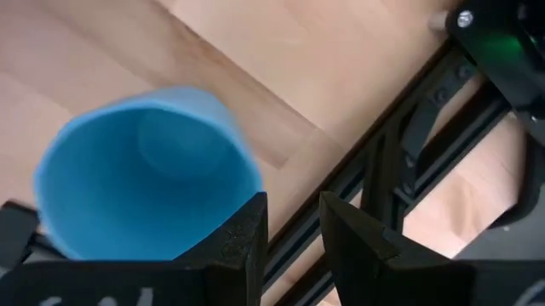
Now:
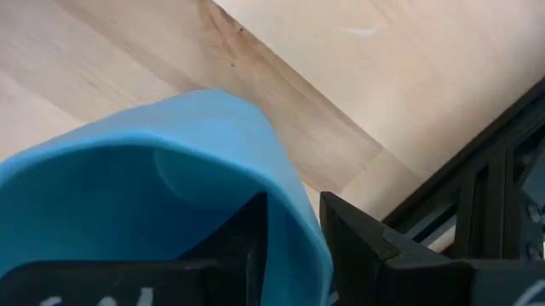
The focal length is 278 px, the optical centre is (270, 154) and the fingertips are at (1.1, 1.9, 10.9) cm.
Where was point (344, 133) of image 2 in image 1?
[285, 115]
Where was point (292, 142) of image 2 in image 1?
[246, 124]
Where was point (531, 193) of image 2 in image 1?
[407, 147]
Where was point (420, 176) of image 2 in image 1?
[345, 147]
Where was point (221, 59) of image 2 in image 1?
[188, 62]
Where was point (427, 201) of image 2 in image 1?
[349, 165]
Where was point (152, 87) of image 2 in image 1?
[134, 84]
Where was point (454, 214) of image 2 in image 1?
[362, 177]
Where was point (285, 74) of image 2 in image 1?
[237, 72]
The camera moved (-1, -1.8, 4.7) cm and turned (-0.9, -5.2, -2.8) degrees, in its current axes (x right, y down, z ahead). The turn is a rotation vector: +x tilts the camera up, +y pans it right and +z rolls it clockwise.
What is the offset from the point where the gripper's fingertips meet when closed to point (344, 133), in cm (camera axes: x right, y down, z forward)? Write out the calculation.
In image 1: (285, 115)
Lens distortion: small
Corrected for the turn = (285, 115) rotated by (0.9, 5.2, 2.8) degrees = (313, 112)
Parallax in x = 313 − 344 = -31 px
Pixels from centre = 313 − 270 = 43 px
Depth = (focal length × move right − pixels from centre × move ahead) ÷ parallax = (278 × (-1) − 43 × 4.7) ÷ (-31) = (-278 − 202.1) ÷ (-31) = -480.1 ÷ (-31) = 15.5 cm
Right of the camera = (x − centre x) × depth ÷ focal length = (344 − 270) × 15.5 ÷ 278 = 4.1 cm
Down from the camera = (y − centre y) × depth ÷ focal length = (133 − 154) × 15.5 ÷ 278 = -1.2 cm
From the fingertips = (right, down, depth) − fingertips = (4.1, -1.2, 15.5) − (1.1, 1.9, 10.9) = (3.0, -3.1, 4.6) cm
Between the fingers? no
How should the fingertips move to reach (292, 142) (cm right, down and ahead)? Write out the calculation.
In image 1: (246, 124)
Lens distortion: small
Corrected for the turn = (246, 124) rotated by (0.9, 5.2, 2.8) degrees = (273, 119)
Parallax in y = 119 − 142 = -23 px
Pixels from centre = 119 − 154 = -35 px
Depth = (focal length × move down − pixels from centre × move ahead) ÷ parallax = (278 × (-1.8) − (-35) × 4.7) ÷ (-23) = (-500.4 − (-164.5)) ÷ (-23) = -335.9 ÷ (-23) = 14.6 cm
Right of the camera = (x − centre x) × depth ÷ focal length = (292 − 270) × 14.6 ÷ 278 = 1.2 cm
Down from the camera = (y − centre y) × depth ÷ focal length = (142 − 154) × 14.6 ÷ 278 = -0.6 cm
From the fingertips = (right, down, depth) − fingertips = (1.2, -0.6, 14.6) − (1.1, 1.9, 10.9) = (0.1, -2.5, 3.7) cm
Between the fingers? no
